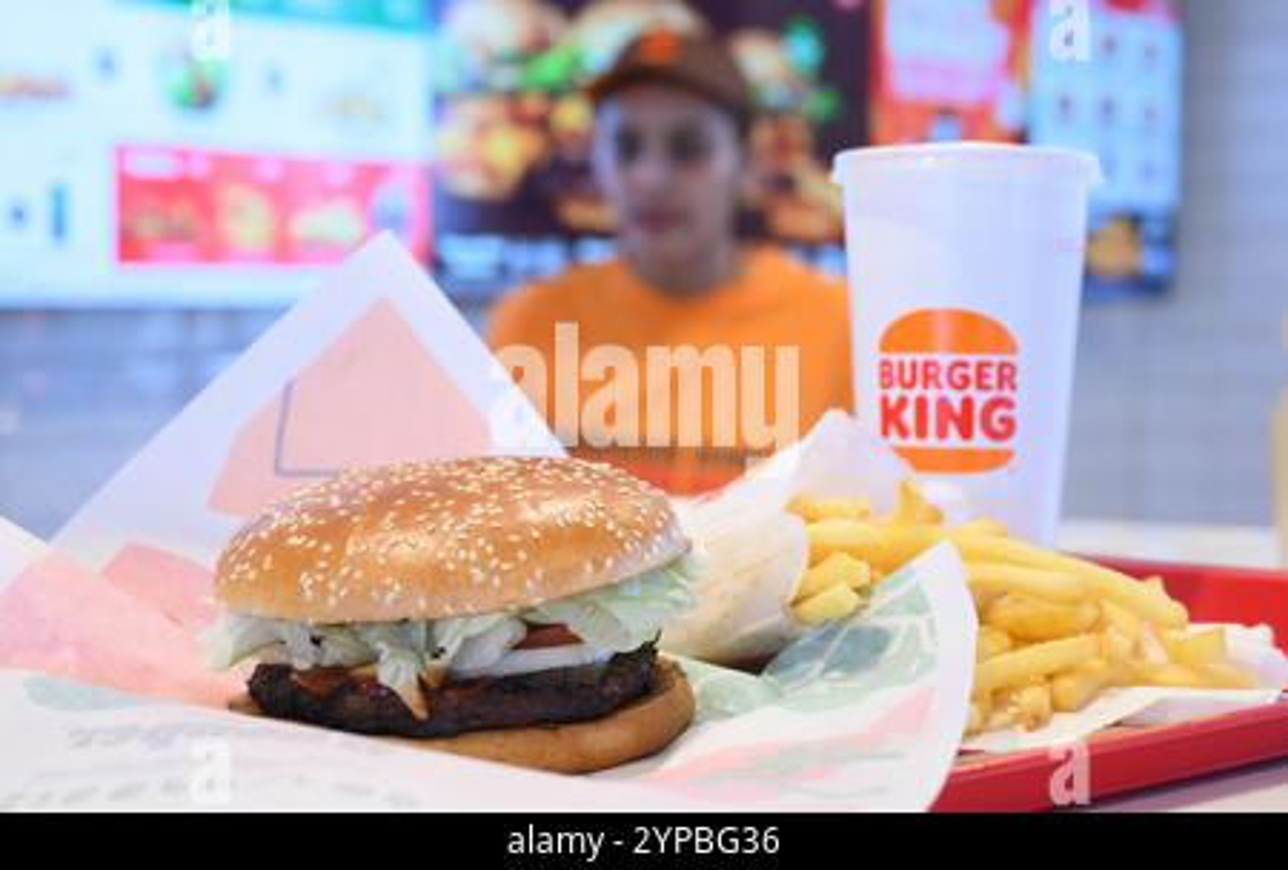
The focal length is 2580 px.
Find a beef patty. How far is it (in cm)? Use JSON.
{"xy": [456, 696], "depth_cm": 64.9}
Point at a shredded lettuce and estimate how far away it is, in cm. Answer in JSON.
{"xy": [456, 636], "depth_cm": 65.4}
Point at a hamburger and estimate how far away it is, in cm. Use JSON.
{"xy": [465, 608], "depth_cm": 64.8}
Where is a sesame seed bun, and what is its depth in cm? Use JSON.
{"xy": [445, 539], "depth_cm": 66.0}
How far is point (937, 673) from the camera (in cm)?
65.9
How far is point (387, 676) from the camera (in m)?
0.646
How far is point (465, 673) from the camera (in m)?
0.658
